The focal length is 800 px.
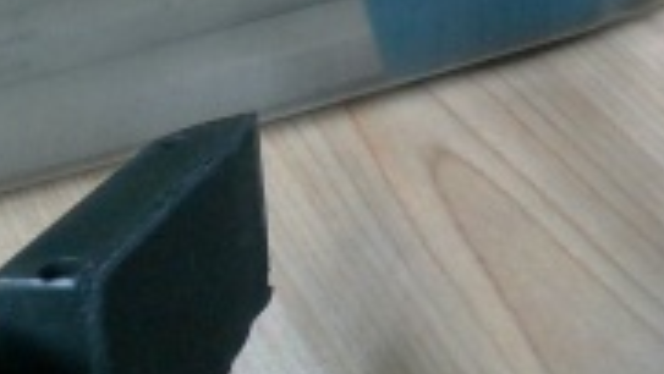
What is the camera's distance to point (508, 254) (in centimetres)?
12.9

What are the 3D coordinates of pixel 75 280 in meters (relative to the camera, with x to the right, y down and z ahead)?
(-0.019, 0.007, 0.067)

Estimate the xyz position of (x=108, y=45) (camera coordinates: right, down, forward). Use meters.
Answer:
(-0.036, -0.024, 0.141)

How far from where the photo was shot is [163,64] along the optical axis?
0.473ft

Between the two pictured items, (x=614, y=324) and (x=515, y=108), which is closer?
(x=614, y=324)

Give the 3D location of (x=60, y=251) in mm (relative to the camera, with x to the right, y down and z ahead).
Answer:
(-21, 5, 72)

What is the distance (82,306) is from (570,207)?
3.38 inches

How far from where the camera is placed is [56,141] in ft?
0.482

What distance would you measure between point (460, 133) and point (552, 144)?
17mm

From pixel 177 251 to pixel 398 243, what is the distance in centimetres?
6.1

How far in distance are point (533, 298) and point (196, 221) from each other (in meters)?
0.063

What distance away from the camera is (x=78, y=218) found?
7.7 centimetres

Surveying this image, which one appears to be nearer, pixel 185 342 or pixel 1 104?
pixel 185 342

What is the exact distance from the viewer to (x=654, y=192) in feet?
0.418

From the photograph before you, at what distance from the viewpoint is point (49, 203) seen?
0.155 m

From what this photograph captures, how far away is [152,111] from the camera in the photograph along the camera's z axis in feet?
0.479

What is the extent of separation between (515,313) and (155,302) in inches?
2.61

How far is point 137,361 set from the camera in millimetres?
73

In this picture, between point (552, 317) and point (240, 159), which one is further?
point (552, 317)

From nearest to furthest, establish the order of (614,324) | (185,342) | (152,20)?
1. (185,342)
2. (614,324)
3. (152,20)

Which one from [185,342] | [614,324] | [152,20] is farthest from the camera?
[152,20]

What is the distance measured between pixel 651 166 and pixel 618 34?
0.029 meters

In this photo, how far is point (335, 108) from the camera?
14.9 cm
